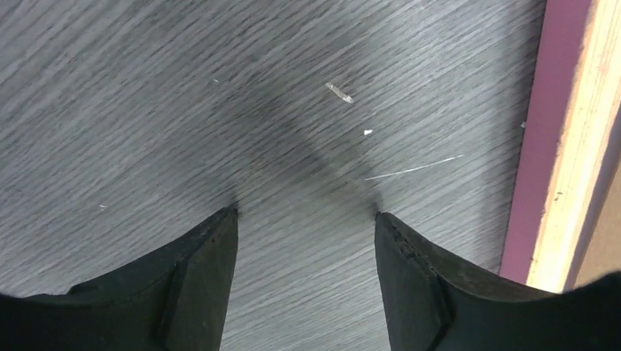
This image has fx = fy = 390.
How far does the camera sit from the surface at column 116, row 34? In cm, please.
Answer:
around 11 centimeters
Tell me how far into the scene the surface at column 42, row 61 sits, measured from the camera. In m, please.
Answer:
around 0.12 meters
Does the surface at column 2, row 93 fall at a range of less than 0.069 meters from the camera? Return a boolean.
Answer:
false
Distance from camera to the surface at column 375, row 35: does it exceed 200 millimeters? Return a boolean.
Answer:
false
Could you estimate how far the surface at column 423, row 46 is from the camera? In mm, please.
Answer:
around 119 millimeters
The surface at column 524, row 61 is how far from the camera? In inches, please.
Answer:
around 5 inches
